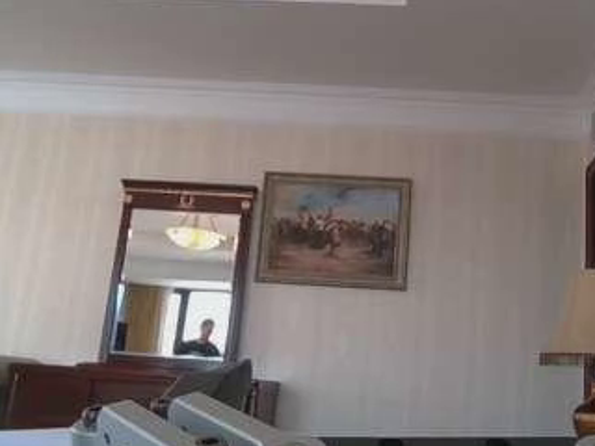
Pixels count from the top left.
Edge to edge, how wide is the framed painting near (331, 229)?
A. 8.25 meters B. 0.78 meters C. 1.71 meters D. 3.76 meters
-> B.
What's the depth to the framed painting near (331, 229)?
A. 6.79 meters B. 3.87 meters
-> B.
